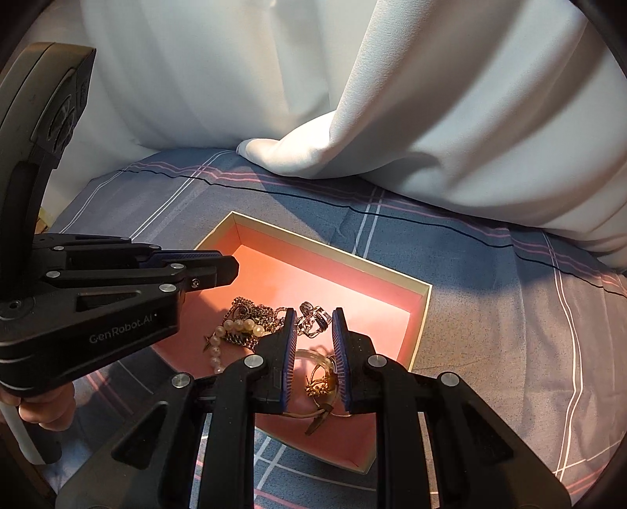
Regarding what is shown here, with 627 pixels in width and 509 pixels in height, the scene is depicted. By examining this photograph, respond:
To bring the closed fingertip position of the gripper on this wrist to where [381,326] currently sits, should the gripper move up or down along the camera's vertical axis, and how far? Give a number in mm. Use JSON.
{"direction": "down", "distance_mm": 28}

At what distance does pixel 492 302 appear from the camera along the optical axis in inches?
7.82

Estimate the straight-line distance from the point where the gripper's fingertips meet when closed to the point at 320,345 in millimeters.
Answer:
74

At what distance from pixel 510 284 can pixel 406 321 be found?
0.142 m

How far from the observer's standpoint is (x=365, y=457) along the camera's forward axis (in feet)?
0.409

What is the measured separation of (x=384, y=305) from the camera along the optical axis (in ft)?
0.703

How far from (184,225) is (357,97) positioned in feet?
0.888

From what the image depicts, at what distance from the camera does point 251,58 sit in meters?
0.233

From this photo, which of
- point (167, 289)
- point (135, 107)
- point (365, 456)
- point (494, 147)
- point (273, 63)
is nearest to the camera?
point (167, 289)

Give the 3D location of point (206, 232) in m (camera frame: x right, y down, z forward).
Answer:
(-0.133, -0.026, 0.281)

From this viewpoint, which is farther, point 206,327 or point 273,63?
point 273,63

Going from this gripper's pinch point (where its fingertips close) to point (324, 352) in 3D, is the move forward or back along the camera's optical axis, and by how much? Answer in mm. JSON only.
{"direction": "forward", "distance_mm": 57}

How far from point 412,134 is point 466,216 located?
0.165m

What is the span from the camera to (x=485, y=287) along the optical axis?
21.1cm

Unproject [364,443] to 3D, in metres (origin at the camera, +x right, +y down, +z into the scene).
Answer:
(0.038, 0.141, 0.135)

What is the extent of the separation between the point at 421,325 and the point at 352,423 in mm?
91

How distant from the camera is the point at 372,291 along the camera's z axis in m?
0.212

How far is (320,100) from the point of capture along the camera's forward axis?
295mm

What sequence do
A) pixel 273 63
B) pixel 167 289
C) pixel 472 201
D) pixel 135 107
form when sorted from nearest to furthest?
pixel 167 289
pixel 472 201
pixel 273 63
pixel 135 107

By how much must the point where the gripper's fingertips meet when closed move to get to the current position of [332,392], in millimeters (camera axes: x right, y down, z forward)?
(13, 64, 25)

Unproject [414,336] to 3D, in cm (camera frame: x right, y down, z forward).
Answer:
(7.4, 6.1, 15.7)

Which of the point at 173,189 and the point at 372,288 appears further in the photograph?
the point at 173,189

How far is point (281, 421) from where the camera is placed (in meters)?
0.149

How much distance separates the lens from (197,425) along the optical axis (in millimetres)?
56

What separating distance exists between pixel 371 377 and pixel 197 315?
187 millimetres

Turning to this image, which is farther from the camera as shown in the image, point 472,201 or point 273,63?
point 273,63

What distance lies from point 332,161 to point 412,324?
0.190 meters
